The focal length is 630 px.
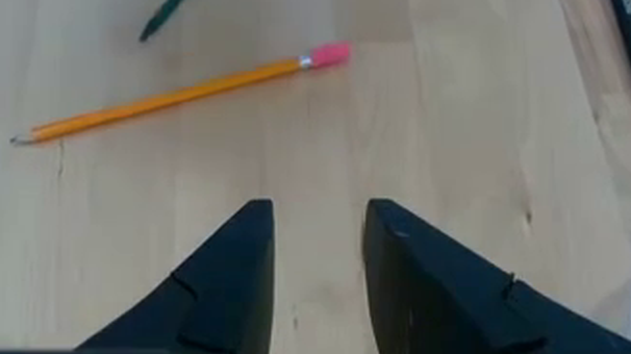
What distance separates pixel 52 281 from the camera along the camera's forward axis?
1.039 feet

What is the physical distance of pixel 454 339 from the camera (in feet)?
0.228

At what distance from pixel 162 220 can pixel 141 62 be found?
0.102 meters

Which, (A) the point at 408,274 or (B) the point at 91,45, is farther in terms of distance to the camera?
(B) the point at 91,45

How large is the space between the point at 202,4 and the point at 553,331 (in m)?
0.357

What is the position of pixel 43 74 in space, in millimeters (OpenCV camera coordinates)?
(-166, -62, 362)

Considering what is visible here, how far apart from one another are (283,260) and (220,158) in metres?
0.068

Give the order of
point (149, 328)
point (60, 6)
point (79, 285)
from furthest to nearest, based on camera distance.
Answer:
point (60, 6) → point (79, 285) → point (149, 328)

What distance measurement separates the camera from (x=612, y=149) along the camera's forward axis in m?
0.361

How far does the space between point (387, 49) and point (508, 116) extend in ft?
0.263

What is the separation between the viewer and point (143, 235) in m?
0.329

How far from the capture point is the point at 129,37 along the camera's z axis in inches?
14.77

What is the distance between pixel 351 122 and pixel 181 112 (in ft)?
0.322

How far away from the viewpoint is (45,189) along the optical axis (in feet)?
1.101

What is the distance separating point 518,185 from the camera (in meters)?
0.349

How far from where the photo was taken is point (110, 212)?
0.332 meters

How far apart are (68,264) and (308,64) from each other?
175mm

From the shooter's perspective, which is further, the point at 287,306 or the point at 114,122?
the point at 114,122

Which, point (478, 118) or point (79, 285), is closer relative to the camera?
point (79, 285)

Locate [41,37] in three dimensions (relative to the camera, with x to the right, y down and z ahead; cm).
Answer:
(-17.3, -8.7, 37.3)

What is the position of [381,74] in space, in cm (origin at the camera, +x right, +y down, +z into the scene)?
(3.8, -6.2, 37.2)

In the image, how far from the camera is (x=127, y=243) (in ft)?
1.072

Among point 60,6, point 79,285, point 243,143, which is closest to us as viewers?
point 79,285
